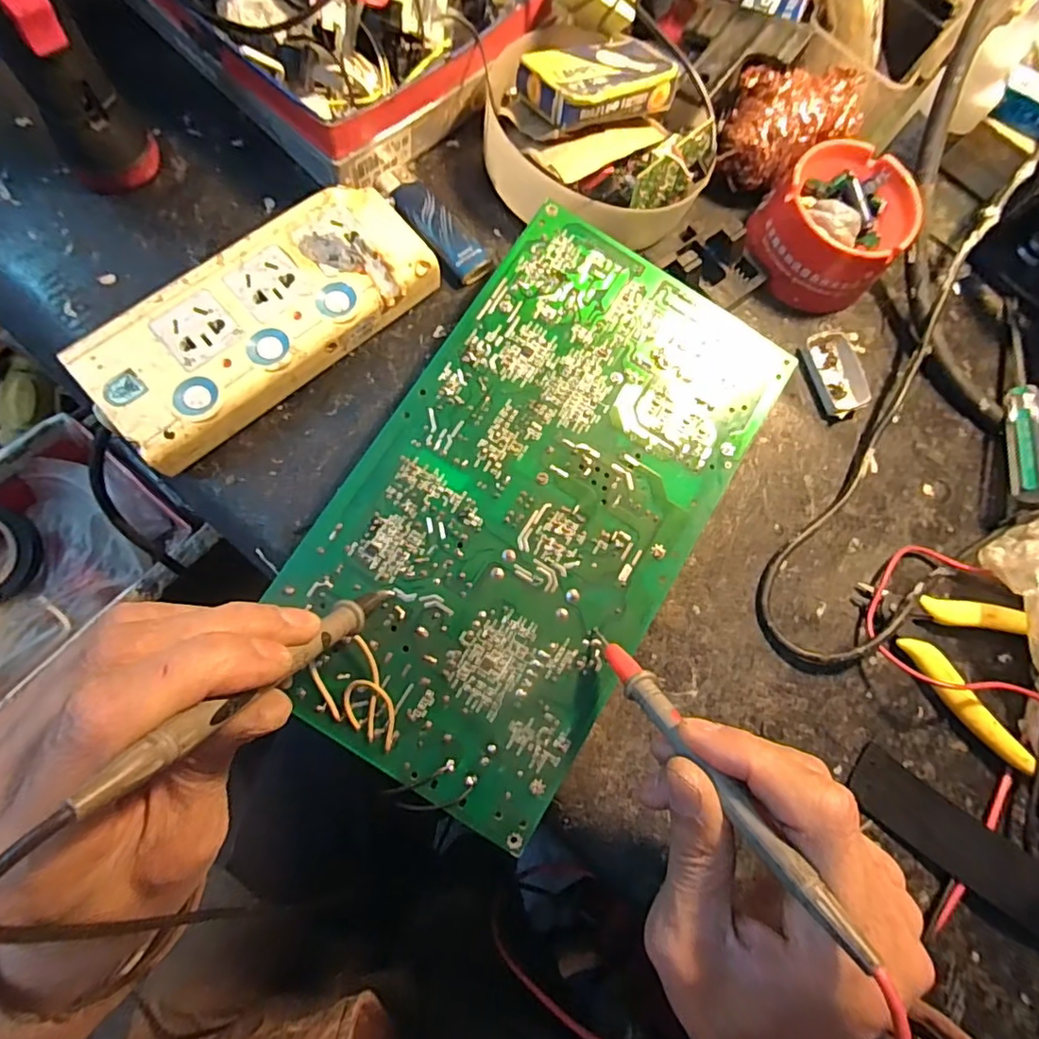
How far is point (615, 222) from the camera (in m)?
0.302
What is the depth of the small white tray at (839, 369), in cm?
34.1
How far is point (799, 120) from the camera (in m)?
0.317
